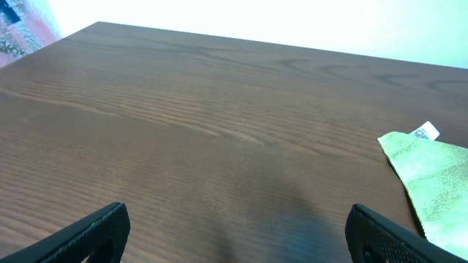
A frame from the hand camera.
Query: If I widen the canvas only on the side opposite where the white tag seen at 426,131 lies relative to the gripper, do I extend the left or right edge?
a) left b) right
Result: a)
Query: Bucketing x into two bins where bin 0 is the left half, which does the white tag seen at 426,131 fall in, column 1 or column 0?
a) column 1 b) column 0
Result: a)
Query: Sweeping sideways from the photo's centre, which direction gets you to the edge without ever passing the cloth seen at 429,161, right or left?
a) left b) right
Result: a)
